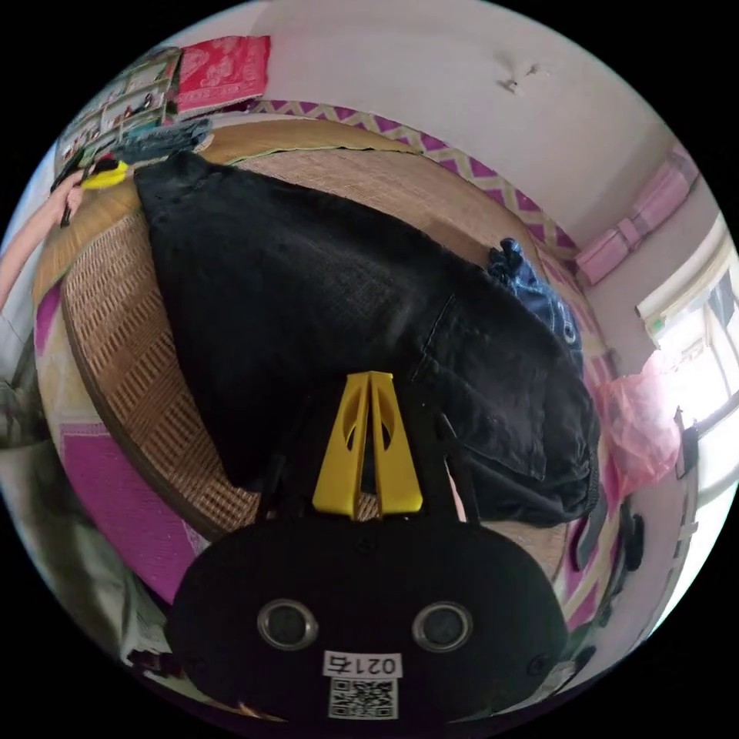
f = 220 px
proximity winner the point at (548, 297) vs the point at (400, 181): point at (548, 297)
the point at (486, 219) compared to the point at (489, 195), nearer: point at (486, 219)
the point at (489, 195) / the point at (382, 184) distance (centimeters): 241.7
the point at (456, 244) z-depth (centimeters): 72.2
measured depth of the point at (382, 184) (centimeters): 79.2
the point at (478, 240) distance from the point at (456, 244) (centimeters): 26.8
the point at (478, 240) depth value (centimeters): 86.0
